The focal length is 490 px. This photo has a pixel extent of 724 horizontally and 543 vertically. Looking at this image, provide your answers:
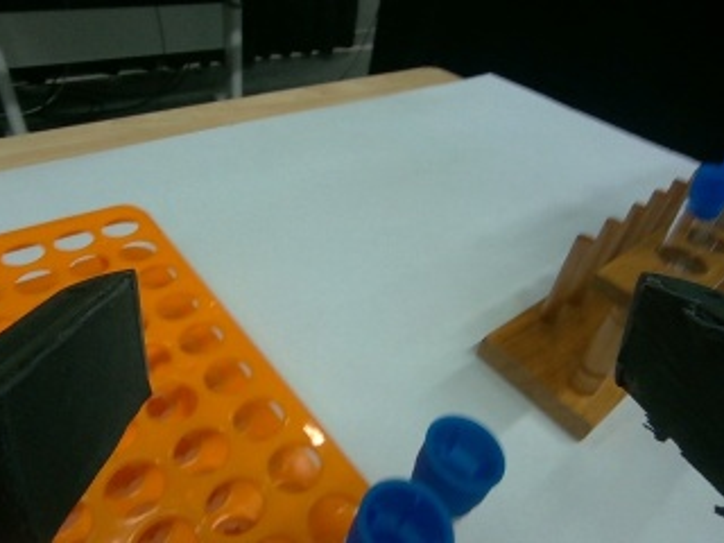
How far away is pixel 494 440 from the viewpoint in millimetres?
102

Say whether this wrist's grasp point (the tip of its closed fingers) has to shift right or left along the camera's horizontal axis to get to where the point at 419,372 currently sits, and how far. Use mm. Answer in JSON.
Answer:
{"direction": "right", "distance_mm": 27}

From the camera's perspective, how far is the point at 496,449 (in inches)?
3.98

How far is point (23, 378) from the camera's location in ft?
0.18

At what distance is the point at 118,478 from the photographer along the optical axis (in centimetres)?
15.1

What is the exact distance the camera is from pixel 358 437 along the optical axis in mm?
229

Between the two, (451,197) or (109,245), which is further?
(451,197)

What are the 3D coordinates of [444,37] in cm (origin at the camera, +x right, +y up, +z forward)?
(22.3, 63.9, 135.1)

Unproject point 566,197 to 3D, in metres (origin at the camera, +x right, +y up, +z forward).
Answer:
(0.181, 0.065, 0.445)

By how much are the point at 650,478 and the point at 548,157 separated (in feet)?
1.14

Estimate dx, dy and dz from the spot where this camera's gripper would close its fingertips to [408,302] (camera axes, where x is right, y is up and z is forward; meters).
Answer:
(0.025, -0.011, 0.194)

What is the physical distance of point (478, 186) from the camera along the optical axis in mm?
436

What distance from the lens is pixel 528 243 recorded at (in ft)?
1.25

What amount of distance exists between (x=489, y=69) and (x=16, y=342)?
1351 mm

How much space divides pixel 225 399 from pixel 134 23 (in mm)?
1753

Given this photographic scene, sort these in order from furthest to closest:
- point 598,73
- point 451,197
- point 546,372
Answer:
point 598,73, point 451,197, point 546,372

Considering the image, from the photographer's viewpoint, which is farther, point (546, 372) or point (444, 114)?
point (444, 114)

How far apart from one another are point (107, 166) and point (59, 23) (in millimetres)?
1429

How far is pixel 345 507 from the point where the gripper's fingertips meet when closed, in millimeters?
81

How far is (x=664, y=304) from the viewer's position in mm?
74

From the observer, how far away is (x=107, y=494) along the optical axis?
147mm

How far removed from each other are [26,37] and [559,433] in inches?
69.35

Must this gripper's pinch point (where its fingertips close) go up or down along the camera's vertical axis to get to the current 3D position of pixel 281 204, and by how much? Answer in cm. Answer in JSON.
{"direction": "up", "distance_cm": 5.8}

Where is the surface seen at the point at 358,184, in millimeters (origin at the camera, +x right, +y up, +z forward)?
(-3, 73, 411)

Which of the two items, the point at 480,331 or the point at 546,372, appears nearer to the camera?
the point at 546,372

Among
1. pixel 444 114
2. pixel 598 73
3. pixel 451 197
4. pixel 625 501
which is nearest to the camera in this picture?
pixel 625 501

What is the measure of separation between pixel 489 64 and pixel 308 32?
5.052ft
